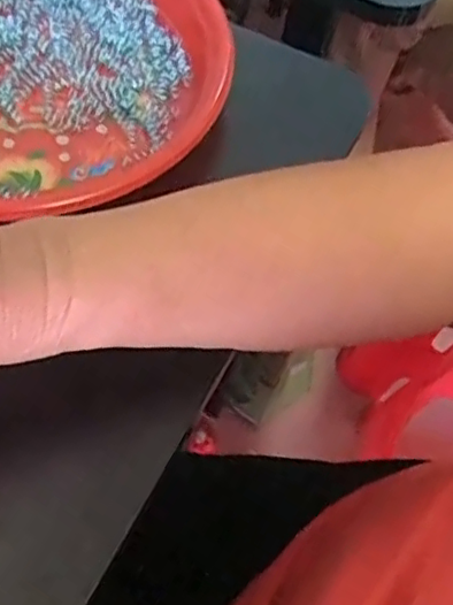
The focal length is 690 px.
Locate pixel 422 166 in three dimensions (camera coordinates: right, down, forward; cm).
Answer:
(8.1, -5.6, 30.5)

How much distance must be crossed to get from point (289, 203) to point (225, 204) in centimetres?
2.6

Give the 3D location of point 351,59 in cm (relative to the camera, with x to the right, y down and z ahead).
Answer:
(14.7, -28.8, 88.0)

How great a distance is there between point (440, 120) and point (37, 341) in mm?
795

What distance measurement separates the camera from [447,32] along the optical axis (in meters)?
0.79

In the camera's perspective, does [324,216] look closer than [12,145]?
Yes

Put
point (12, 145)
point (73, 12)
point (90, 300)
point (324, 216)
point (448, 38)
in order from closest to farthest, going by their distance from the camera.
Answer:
1. point (90, 300)
2. point (324, 216)
3. point (12, 145)
4. point (73, 12)
5. point (448, 38)

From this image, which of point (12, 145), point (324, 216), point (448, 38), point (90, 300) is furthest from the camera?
point (448, 38)

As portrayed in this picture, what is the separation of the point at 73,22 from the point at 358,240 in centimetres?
23.6

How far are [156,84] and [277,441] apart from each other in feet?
2.30

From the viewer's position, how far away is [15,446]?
42.9cm

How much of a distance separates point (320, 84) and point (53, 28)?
15.9 centimetres

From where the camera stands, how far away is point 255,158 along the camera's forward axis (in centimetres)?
43.6

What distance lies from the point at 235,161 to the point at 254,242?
0.17m

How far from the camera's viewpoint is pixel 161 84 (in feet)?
1.32

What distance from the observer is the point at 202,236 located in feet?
0.90

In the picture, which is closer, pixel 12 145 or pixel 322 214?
pixel 322 214

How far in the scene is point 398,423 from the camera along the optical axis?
3.235 feet

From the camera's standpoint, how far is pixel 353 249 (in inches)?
11.42

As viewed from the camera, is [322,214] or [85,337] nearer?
[85,337]

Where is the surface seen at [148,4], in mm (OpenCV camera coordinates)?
(-47, -176, 430)

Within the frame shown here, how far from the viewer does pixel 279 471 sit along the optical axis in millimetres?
507

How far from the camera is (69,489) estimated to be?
43.2cm
